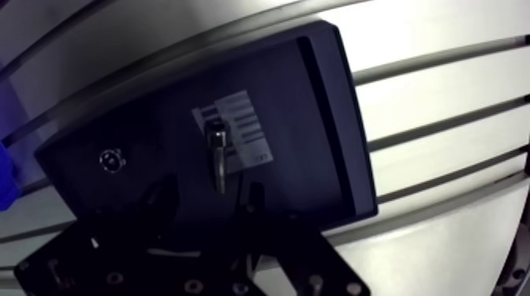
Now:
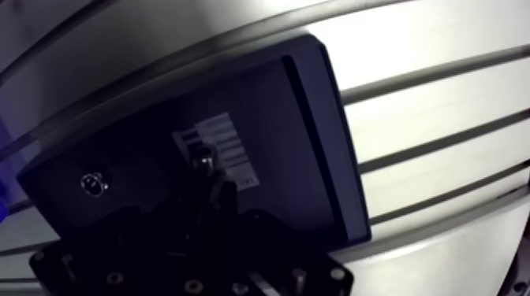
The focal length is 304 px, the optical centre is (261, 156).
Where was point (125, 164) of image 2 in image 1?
[143, 141]
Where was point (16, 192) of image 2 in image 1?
[30, 172]
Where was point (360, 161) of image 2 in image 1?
[368, 141]
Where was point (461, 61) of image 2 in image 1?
[460, 49]
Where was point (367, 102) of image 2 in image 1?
[374, 85]
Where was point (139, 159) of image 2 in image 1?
[158, 135]
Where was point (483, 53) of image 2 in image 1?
[480, 42]
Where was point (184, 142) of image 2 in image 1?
[204, 119]
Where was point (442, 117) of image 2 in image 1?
[443, 101]
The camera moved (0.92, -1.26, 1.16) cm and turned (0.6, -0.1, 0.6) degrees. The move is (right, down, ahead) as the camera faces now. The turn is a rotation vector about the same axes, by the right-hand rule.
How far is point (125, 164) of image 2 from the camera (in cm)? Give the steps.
In image 1: (143, 141)
Lens distortion: too large to triangulate
Depth by eye ≈ 17.8 cm
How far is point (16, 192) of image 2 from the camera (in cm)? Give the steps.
In image 1: (30, 172)
Lens distortion: too large to triangulate
Depth by eye ≈ 20.3 cm
